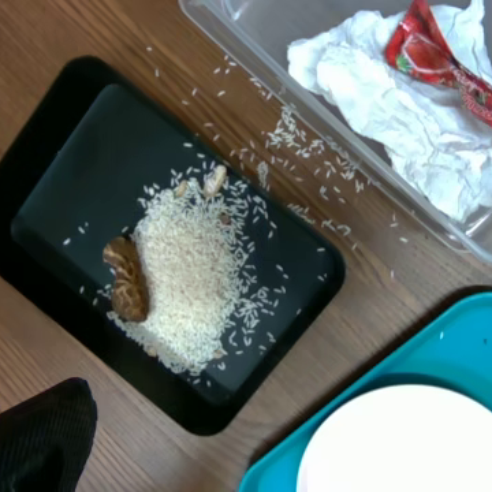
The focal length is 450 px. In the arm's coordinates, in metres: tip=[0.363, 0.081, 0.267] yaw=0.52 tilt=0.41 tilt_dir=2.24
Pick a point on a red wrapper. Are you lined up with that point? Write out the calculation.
Red wrapper: at (418, 53)
Where the gripper would land: (331, 274)
Gap right in the image ≈ 0.060 m
Gap up in the image ≈ 0.164 m
Image right, in the arm's axes = (cos(yaw), sin(yaw)) = (cos(0.52), sin(0.52)) = (0.868, 0.497)
Image up, in the arm's axes = (-sin(yaw), cos(yaw)) = (-0.497, 0.868)
Move = gap right × image right + gap up × image up = 0.060 × (0.868, 0.497) + 0.164 × (-0.497, 0.868) = (-0.029, 0.172) m
Target = tip + move = (0.363, 0.081) + (-0.029, 0.172) = (0.334, 0.253) m
Length of the move = √((-0.029)² + 0.172²) = 0.174 m
Lined up (within 0.02 m)? 0.174 ≥ 0.02, so no
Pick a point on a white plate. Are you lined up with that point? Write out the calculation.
White plate: at (412, 438)
Where the gripper would land: (331, 274)
Gap right in the image ≈ 0.067 m
Gap up in the image ≈ -0.132 m
Image right, in the arm's axes = (cos(yaw), sin(yaw)) = (cos(0.52), sin(0.52)) = (0.868, 0.497)
Image up, in the arm's axes = (-sin(yaw), cos(yaw)) = (-0.497, 0.868)
Move = gap right × image right + gap up × image up = 0.067 × (0.868, 0.497) + (-0.132) × (-0.497, 0.868) = (0.124, -0.081) m
Target = tip + move = (0.363, 0.081) + (0.124, -0.081) = (0.487, 0.000) m
Length of the move = √(0.124² + (-0.081)²) = 0.148 m
Lined up (within 0.02 m)? 0.148 ≥ 0.02, so no
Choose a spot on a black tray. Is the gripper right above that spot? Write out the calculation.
Black tray: at (99, 148)
Where the gripper would land: (331, 274)
Gap right in the image ≈ -0.199 m
Gap up in the image ≈ 0.103 m
Image right, in the arm's axes = (cos(yaw), sin(yaw)) = (cos(0.52), sin(0.52)) = (0.868, 0.497)
Image up, in the arm's axes = (-sin(yaw), cos(yaw)) = (-0.497, 0.868)
Move = gap right × image right + gap up × image up = -0.199 × (0.868, 0.497) + 0.103 × (-0.497, 0.868) = (-0.224, -0.009) m
Target = tip + move = (0.363, 0.081) + (-0.224, -0.009) = (0.139, 0.072) m
Length of the move = √((-0.224)² + (-0.009)²) = 0.224 m
Lined up (within 0.02 m)? 0.224 ≥ 0.02, so no
